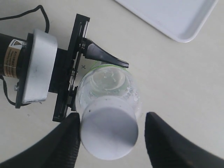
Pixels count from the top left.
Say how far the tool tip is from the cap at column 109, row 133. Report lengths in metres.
0.019
